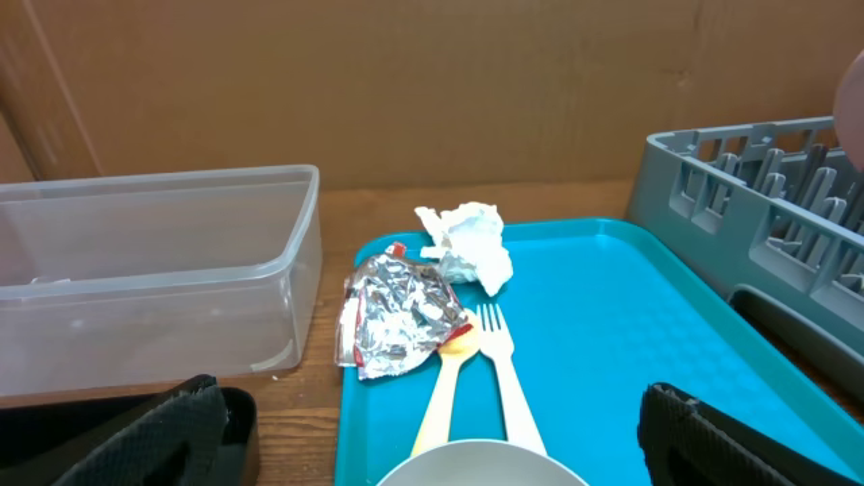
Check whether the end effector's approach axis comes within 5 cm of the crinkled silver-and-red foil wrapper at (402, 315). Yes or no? No
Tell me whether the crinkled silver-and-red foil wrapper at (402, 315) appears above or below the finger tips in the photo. Above
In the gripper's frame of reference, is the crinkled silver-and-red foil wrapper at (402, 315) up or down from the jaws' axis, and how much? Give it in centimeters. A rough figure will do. Down: 11 cm
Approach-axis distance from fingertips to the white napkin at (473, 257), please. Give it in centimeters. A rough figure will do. 26 cm
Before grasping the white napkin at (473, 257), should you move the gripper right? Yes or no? Yes
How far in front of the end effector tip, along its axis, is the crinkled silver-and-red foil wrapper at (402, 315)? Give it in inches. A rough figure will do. 7 in
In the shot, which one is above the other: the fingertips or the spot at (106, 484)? The fingertips
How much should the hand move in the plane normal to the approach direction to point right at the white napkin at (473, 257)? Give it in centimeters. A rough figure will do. Right: 3 cm, down: 10 cm
